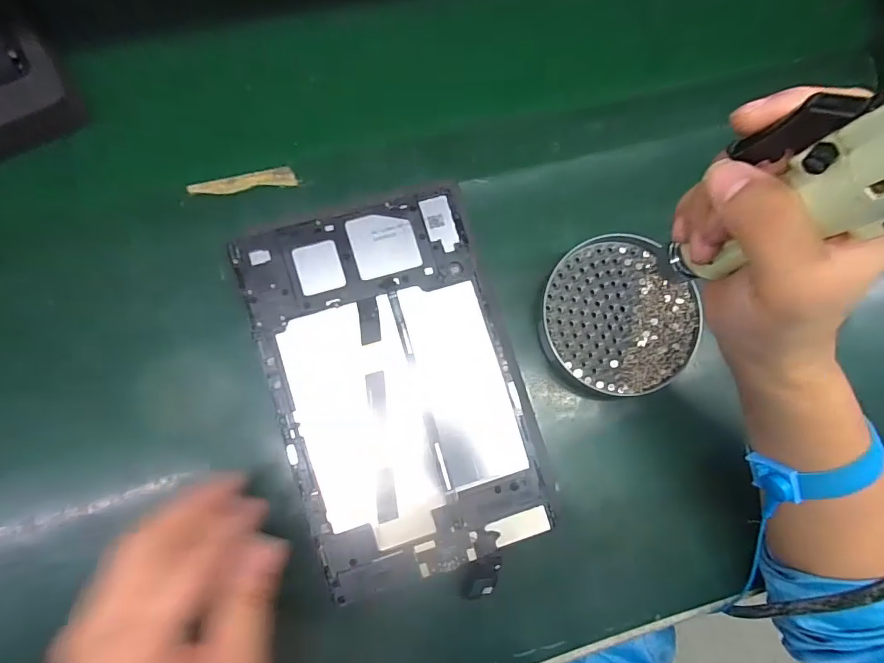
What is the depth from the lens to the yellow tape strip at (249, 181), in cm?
31.7
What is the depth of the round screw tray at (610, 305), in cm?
33.2
